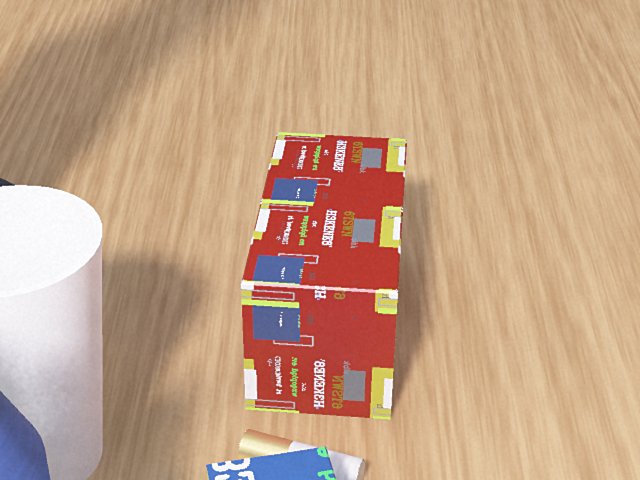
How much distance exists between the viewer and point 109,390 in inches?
20.67

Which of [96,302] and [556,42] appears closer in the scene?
[96,302]

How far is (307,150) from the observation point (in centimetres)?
55.9

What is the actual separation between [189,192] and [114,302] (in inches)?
4.00

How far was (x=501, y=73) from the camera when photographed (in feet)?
2.540

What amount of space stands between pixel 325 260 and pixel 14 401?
0.135 meters

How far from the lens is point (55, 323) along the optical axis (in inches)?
16.51

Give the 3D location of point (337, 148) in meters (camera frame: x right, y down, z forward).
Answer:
(0.008, -0.043, 0.560)

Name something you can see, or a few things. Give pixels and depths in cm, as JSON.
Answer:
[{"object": "box", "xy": [325, 277], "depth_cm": 47.8}]

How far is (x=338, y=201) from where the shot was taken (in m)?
0.523

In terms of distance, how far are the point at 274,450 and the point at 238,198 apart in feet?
0.675

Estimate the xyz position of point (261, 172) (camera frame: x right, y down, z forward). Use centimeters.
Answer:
(-3.3, -3.8, 67.3)

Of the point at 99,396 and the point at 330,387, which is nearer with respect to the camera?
the point at 99,396

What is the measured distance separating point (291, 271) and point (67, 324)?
0.099m

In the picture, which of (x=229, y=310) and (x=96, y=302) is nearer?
(x=96, y=302)

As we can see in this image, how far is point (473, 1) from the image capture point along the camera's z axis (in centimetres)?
86.6

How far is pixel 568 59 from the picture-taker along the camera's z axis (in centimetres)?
79.1

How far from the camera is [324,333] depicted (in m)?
0.486
